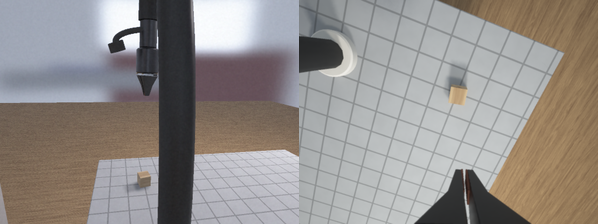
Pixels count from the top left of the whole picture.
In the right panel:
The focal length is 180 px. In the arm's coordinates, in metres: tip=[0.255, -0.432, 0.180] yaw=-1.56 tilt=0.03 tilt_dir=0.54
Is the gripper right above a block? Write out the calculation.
Block: at (458, 94)
Spot straight below the gripper: (457, 97)
Gap right in the picture ≈ 0.000 m
Gap up in the picture ≈ 0.006 m
Picture right, in the arm's axes = (cos(yaw), sin(yaw)) = (cos(-1.56), sin(-1.56)) = (0.011, -1.000)
Picture up, in the arm's axes = (-sin(yaw), cos(yaw)) = (1.000, 0.011)
Move = gap right × picture right + gap up × picture up = 0.000 × (0.011, -1.000) + 0.006 × (1.000, 0.011) = (0.006, 0.000) m
Target = tip + move = (0.255, -0.432) + (0.006, 0.000) = (0.261, -0.432) m
Distance to move = √(0.006² + 0.000²) = 0.006 m
Lined up (within 0.02 m)? 0.006 < 0.02, so yes
